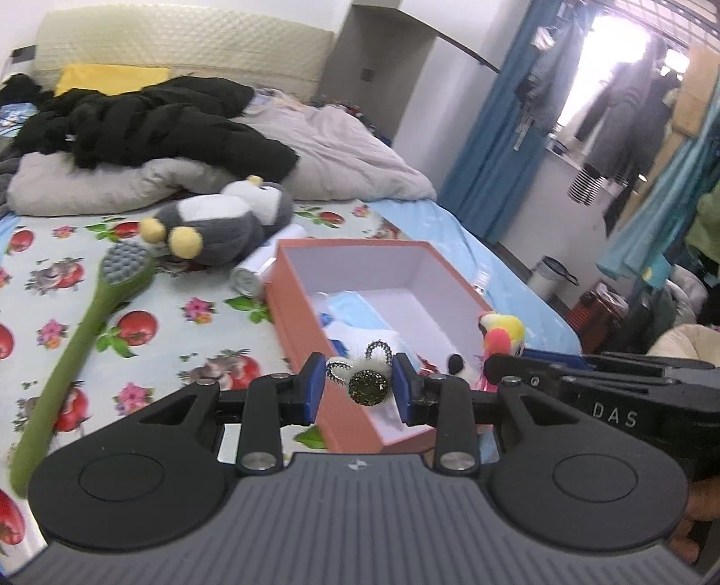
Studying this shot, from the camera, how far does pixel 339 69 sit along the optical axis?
1.933 metres

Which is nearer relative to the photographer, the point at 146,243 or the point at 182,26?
the point at 146,243

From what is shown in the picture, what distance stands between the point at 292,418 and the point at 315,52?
7.348 feet

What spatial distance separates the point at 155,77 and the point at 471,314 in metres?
1.822

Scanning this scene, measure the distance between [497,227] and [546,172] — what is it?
59.3 cm

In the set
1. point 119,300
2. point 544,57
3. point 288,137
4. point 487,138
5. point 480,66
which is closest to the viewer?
point 119,300

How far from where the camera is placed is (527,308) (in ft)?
2.734

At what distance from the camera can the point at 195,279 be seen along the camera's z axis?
53.4 cm

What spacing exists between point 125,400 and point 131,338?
0.103m

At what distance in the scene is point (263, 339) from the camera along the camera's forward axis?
491mm

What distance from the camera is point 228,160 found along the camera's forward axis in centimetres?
66.7

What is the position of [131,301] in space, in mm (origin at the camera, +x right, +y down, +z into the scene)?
(-358, 29, 443)

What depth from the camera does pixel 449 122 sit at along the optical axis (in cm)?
218.7

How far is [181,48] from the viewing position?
131.3 centimetres

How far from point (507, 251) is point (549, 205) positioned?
20.47 inches

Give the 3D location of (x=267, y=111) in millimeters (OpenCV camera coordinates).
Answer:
(-338, -626, 1091)

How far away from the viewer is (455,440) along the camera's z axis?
6.7 cm

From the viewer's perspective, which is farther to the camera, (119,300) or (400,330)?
(400,330)

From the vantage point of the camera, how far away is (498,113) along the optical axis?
2.184 meters

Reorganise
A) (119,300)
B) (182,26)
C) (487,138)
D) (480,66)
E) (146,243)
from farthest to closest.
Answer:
1. (487,138)
2. (480,66)
3. (182,26)
4. (146,243)
5. (119,300)

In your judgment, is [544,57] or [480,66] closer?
[544,57]

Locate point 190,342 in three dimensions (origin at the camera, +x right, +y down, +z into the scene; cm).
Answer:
(-24.2, 8.6, 43.5)

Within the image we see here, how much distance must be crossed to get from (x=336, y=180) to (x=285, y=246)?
18.51 inches
